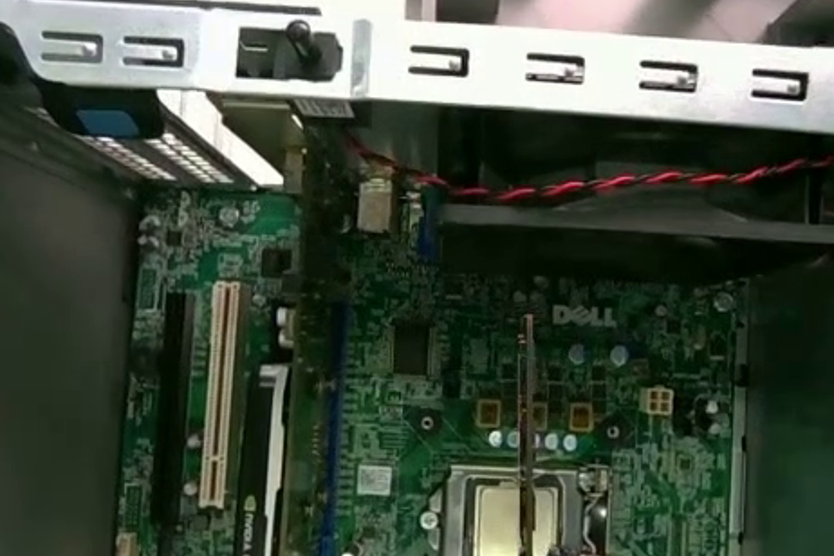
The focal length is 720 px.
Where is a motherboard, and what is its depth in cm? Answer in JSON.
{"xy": [318, 457], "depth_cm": 25.2}
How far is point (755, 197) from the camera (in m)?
0.151
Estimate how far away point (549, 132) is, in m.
0.148
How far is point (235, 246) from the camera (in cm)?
28.8
